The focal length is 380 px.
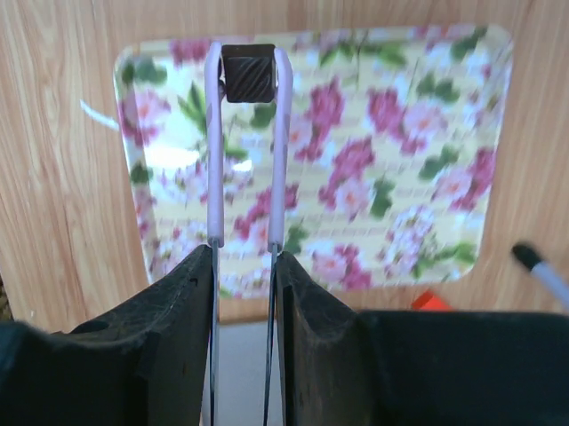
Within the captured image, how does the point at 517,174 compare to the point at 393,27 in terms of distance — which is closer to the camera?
the point at 393,27

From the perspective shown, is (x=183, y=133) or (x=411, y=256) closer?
(x=183, y=133)

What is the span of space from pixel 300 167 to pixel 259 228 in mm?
65

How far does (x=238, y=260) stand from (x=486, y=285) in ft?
0.808

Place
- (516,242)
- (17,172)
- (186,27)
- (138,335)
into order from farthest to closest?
(516,242)
(17,172)
(186,27)
(138,335)

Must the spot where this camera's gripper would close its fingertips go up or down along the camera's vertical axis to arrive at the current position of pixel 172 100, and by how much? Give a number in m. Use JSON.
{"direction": "up", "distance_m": 0.104}

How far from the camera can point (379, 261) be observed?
1.181 feet

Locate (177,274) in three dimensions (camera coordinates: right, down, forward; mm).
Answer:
(-33, 19, 114)

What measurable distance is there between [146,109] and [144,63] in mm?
34

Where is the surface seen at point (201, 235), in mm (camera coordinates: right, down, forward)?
(-73, 20, 330)

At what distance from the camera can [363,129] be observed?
31.2cm

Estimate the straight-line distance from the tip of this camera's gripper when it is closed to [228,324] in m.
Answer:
0.244

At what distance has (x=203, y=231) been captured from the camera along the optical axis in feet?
1.077

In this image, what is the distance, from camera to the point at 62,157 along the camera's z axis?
11.64 inches

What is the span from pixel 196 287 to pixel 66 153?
10.01 inches

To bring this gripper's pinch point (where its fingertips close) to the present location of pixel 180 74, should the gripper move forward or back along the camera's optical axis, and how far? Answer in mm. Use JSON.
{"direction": "forward", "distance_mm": 133}

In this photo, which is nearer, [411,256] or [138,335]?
[138,335]

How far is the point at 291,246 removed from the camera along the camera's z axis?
343 mm

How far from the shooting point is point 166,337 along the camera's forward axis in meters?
0.070

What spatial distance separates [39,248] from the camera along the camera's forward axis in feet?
1.053

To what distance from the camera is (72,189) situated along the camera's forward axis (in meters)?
0.306

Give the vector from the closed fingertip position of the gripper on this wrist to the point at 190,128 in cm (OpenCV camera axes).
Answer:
(-5.8, -8.4, 14.8)

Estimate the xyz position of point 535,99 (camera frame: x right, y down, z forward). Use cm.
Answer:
(20.6, -9.3, 32.5)

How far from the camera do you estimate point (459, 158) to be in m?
0.332

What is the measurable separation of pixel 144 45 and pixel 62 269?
0.682ft

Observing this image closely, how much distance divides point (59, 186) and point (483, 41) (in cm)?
35.6

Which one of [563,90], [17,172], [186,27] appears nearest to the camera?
[186,27]
